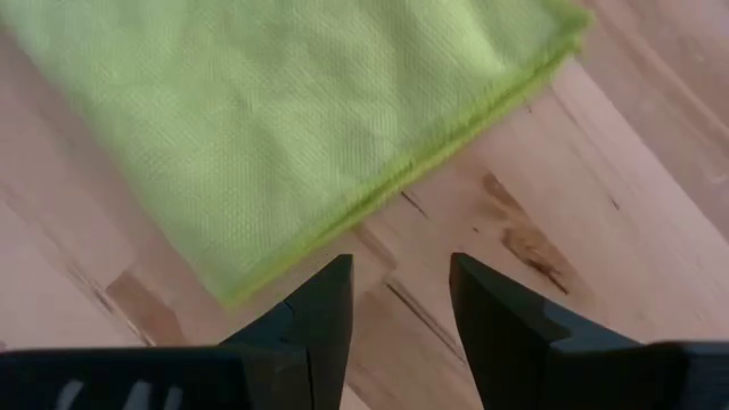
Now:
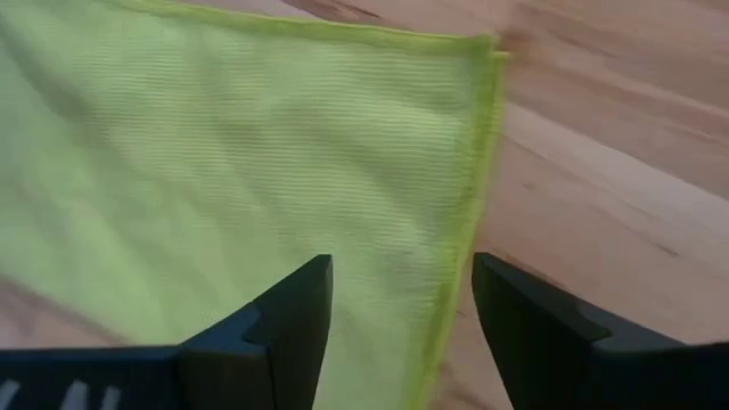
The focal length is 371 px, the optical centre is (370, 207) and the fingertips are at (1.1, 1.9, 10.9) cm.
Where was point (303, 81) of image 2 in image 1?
out of view
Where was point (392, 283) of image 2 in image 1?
[341, 155]
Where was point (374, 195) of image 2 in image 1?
[383, 67]
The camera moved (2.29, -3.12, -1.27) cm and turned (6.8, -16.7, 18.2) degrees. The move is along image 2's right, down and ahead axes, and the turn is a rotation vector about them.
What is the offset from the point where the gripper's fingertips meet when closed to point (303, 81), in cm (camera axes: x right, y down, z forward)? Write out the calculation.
Same point in image 1: out of view, so can't triangulate
Depth: about 14.2 cm
Right of the camera = (x - centre x) * depth / focal length = (303 - 370) * 14.2 / 371 = -2.6 cm
Down from the camera = (y - centre y) * depth / focal length = (81 - 207) * 14.2 / 371 = -4.8 cm
From the fingertips = (right, down, depth) - fingertips = (-2.6, -4.8, 14.2) - (1.1, 1.9, 10.9) = (-3.7, -6.7, 3.3) cm
Between the fingers? no
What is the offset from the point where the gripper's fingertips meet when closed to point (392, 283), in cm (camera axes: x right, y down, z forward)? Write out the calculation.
Same point in image 1: (341, 155)
Lens distortion: small
With the camera's turn undone = (341, 155) rotated by (-6.8, 16.7, -18.2) degrees = (440, 193)
Disparity in y = 193 - 283 = -90 px
Pixels from centre = 193 - 207 = -14 px
Depth = (focal length * move down - pixels from centre * move ahead) / disparity = (371 * (-3.12) - (-14) * (-1.27)) / (-90) = (-1157.52 - 17.78) / (-90) = -1175.3 / (-90) = 13.1 cm
Right of the camera = (x - centre x) * depth / focal length = (392 - 370) * 13.1 / 371 = 0.8 cm
Down from the camera = (y - centre y) * depth / focal length = (283 - 207) * 13.1 / 371 = 2.7 cm
From the fingertips = (right, down, depth) - fingertips = (0.8, 2.7, 13.1) - (1.1, 1.9, 10.9) = (-0.3, 0.8, 2.2) cm
Between the fingers? no
